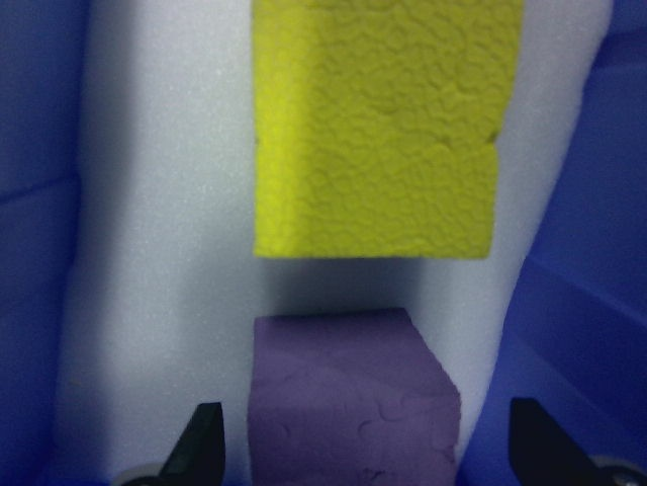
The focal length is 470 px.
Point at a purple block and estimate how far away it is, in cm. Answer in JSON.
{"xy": [354, 400], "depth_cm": 12.5}
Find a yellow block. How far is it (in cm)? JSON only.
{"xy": [376, 126], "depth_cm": 10.2}
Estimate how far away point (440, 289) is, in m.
0.18
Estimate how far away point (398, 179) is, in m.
0.10
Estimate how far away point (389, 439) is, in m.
0.13
